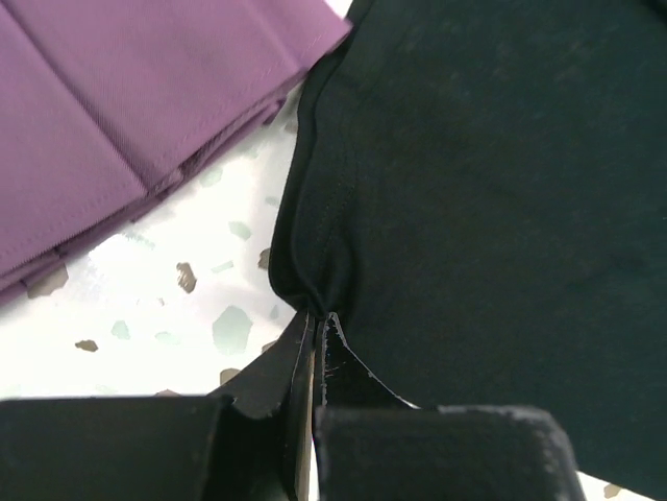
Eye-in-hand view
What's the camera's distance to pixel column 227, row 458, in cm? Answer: 4.0 centimeters
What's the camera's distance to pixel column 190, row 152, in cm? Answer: 14.9 centimeters
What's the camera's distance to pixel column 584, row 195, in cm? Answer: 21.5 centimeters
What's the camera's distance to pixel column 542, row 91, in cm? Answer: 20.3 centimeters
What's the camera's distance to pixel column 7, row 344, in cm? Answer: 17.1 centimeters
